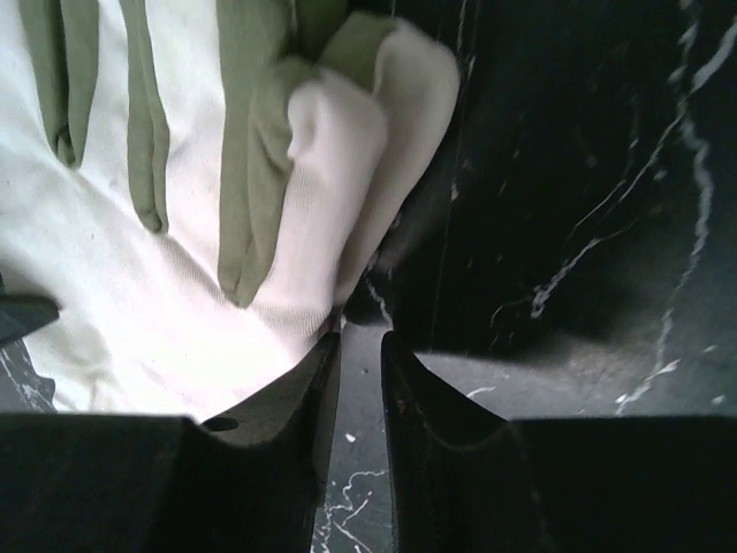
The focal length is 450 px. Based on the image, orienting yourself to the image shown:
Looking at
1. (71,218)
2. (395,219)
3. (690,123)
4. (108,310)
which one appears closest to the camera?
(690,123)

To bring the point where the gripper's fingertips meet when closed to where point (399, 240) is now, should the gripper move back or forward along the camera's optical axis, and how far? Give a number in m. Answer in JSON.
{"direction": "back", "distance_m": 0.018}

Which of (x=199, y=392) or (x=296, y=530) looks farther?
(x=199, y=392)

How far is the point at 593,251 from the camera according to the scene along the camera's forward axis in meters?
0.106

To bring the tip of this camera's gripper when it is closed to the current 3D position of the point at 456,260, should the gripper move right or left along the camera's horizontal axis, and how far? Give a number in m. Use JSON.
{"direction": "right", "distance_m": 0.027}

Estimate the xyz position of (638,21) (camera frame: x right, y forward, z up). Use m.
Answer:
(0.050, 0.083, 0.048)

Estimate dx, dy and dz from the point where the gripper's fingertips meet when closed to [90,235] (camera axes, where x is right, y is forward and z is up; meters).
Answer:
(-0.095, 0.007, 0.036)

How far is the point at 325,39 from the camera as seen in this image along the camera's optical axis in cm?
9.4

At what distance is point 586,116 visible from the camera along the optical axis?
94 mm

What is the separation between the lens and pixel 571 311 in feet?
0.381

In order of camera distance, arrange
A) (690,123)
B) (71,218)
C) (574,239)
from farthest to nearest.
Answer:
(71,218) > (574,239) > (690,123)

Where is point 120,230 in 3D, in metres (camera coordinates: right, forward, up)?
(-0.083, 0.150, 0.017)

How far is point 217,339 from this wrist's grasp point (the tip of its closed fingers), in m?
0.053

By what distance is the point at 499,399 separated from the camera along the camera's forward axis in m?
0.141

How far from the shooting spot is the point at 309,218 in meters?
0.104

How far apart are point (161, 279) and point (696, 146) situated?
0.152 m

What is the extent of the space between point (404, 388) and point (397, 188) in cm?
5.2

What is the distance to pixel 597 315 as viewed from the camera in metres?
0.113

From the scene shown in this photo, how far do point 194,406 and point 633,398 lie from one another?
170mm

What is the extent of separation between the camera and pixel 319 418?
0.077 meters

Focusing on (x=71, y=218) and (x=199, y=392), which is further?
(x=199, y=392)

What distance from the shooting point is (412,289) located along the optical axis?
13.7 cm

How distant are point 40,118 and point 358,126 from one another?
0.113 m

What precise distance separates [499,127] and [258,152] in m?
0.055

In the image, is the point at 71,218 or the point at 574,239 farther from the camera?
the point at 71,218

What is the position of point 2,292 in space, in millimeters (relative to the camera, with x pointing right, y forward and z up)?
(-150, 183, -4)

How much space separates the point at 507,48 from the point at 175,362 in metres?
0.161
